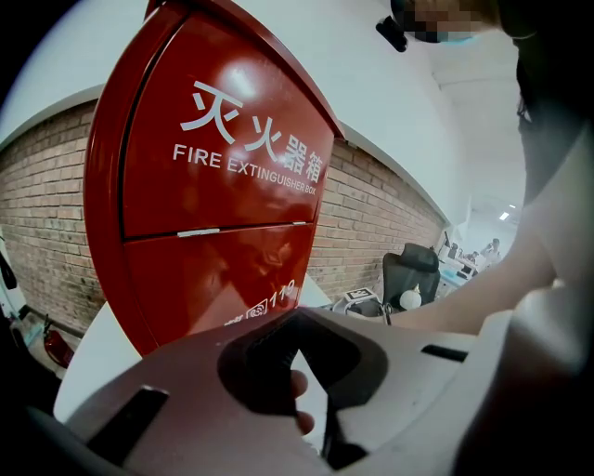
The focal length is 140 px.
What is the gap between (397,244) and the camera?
1.13 metres

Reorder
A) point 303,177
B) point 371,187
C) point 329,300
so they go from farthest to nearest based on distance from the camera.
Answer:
point 371,187, point 329,300, point 303,177

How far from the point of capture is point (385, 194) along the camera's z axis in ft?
2.75

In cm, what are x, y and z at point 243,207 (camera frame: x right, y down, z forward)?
(-5.4, -3.2, 14.0)

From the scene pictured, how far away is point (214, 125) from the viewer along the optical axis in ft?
0.28

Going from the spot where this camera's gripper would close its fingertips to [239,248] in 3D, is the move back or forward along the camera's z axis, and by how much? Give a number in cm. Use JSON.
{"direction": "forward", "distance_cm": 4.3}

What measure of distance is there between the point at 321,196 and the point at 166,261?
0.27 metres

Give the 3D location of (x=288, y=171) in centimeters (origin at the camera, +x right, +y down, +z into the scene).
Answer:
(-0.9, -8.8, 17.4)

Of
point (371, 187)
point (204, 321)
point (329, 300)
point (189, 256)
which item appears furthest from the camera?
point (371, 187)

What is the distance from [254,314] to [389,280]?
977 mm

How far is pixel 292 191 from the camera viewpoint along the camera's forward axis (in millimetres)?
196

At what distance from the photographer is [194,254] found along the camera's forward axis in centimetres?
10.9

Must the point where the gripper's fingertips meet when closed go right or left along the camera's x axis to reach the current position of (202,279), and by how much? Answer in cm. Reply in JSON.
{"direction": "left", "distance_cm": 9.9}

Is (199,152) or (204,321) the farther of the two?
(204,321)

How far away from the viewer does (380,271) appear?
3.753 feet

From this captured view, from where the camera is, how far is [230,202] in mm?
125

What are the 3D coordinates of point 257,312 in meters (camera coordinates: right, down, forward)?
(-0.062, 0.123, 0.213)

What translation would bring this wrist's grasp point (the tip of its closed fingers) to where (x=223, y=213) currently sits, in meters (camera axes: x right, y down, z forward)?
(-0.075, -0.077, 0.013)

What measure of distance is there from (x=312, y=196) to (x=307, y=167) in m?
0.06

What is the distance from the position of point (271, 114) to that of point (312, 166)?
10.9cm

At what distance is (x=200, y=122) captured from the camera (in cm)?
7.6

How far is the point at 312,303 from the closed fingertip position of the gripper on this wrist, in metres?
0.44

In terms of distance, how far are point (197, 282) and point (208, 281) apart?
0.040 ft

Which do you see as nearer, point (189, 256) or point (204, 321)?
point (189, 256)

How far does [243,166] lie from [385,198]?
3.329ft

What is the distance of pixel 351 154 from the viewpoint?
63.7 centimetres
